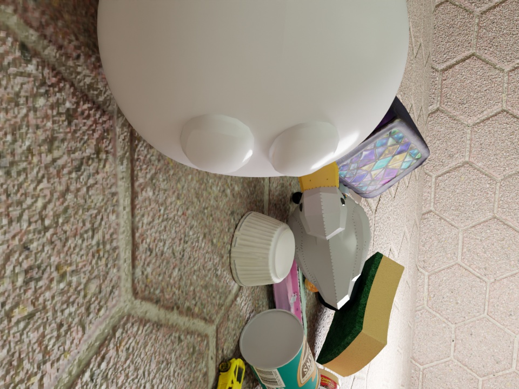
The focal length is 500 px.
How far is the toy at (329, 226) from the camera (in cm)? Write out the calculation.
Edges: (299, 178), (359, 276)
Actual size ≈ 18.8 cm
Size in the image = √((359 − 299)² + (276 − 178)²) = 115 px
Depth = focal length × actual size ÷ size in the image = 500 × 18.8 ÷ 115 = 81.7 cm
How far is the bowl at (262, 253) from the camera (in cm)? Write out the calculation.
Edges: (256, 212), (256, 286)
Actual size ≈ 11.2 cm
Size in the image = 286 − 212 = 74 px
Depth = focal length × actual size ÷ size in the image = 500 × 11.2 ÷ 74 = 75.7 cm
